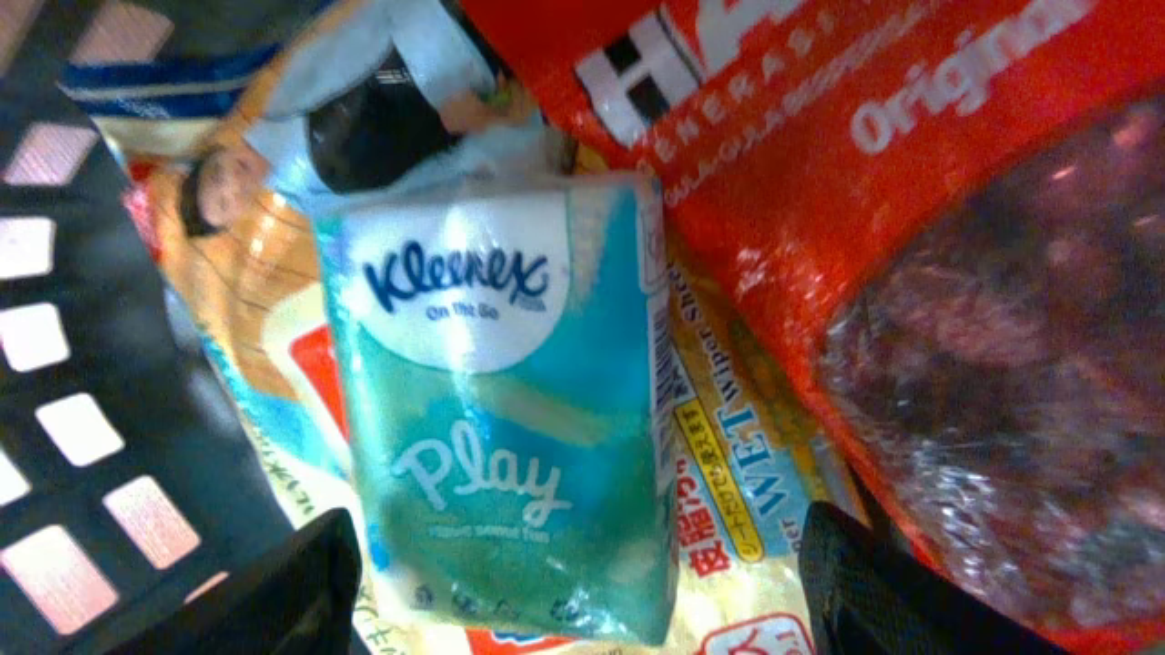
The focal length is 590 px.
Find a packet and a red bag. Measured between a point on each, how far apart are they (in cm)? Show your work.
Packet: pixel (496, 279), depth ≈ 8.1 cm
Red bag: pixel (900, 148), depth ≈ 8.3 cm
Gap across the image ≈ 6.0 cm
Depth gap = 8.3 − 8.1 = 0.2 cm
Total distance = √(gap across the image² + depth gap²) = √(6.0² + 0.2²) = 6.0 cm
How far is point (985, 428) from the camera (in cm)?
9.1
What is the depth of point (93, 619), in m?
0.143
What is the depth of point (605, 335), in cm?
8.0
